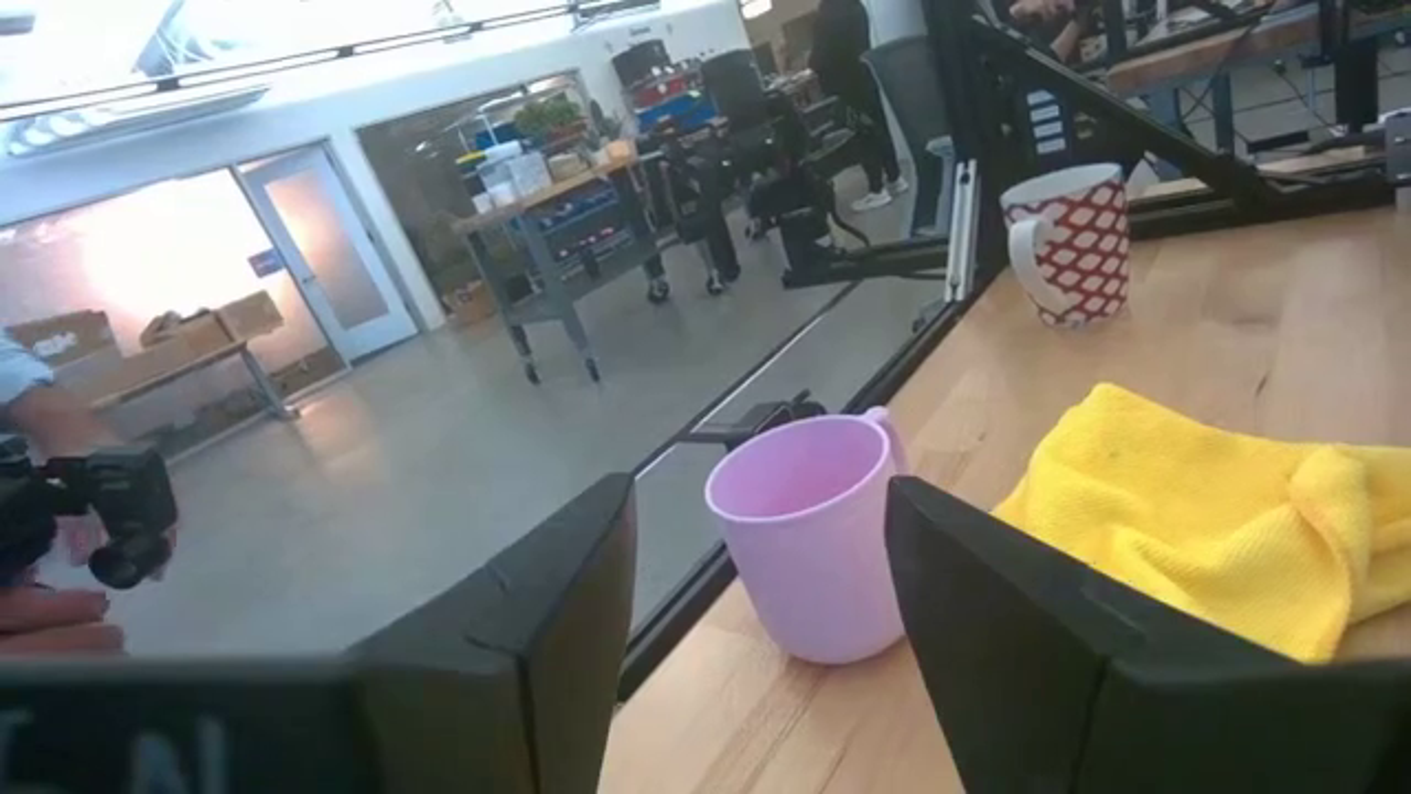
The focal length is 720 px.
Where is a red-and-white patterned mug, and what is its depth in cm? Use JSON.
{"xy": [1065, 208], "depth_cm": 51.6}
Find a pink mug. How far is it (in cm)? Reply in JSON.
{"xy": [796, 488], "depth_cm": 37.0}
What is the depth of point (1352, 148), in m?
0.66
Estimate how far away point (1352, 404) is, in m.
0.38
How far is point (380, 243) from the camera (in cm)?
487.8
